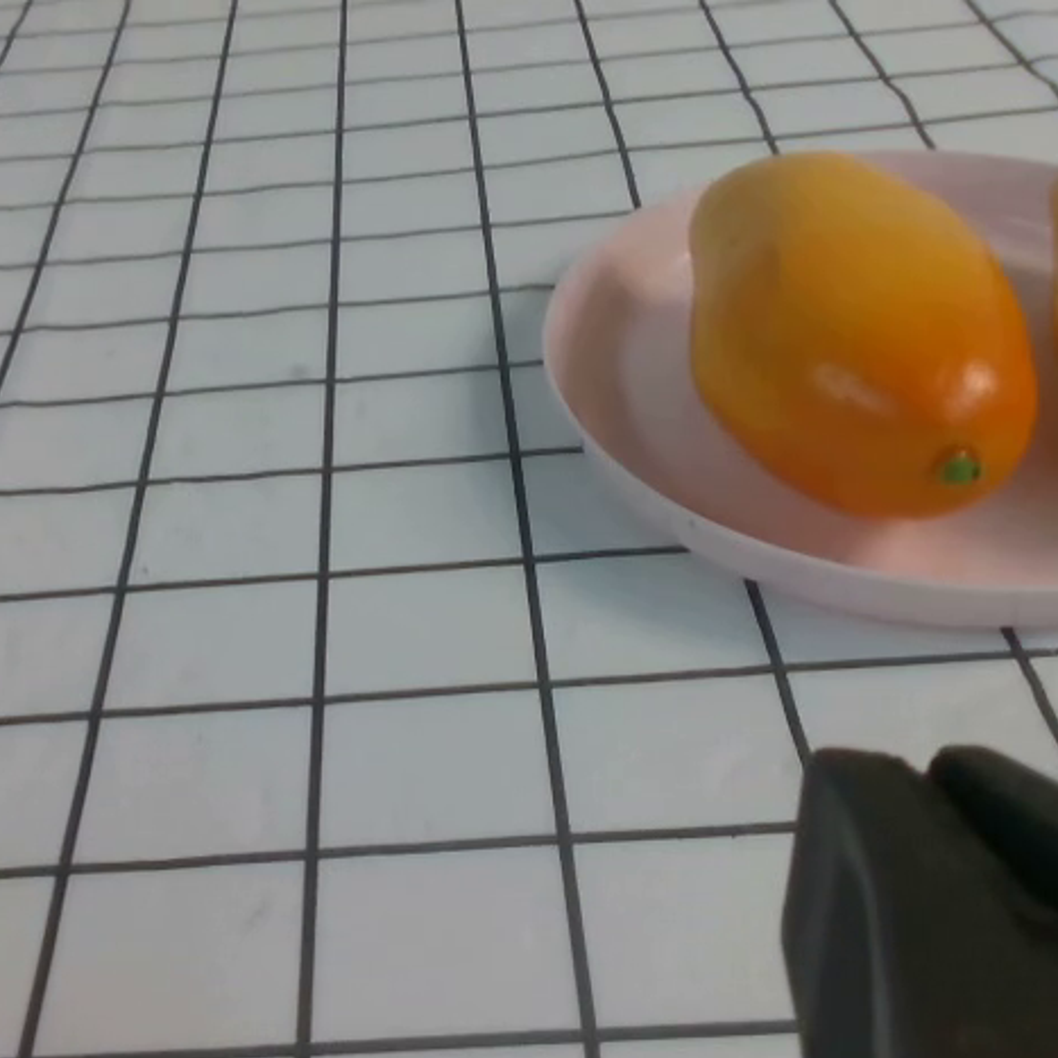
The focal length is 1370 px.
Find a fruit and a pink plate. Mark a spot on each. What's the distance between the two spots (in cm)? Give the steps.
Fruit: at (857, 329), depth ≈ 28.2 cm
Pink plate: at (1025, 556), depth ≈ 30.4 cm
Offset in the image plane ≈ 6.4 cm
Depth offset = 30.4 − 28.2 = 2.2 cm
Straight-line distance = √(offset in the image plane² + depth offset²) = √(6.4² + 2.2²) = 6.8 cm
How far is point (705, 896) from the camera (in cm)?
25.1
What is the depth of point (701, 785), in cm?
26.9
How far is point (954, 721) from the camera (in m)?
0.28
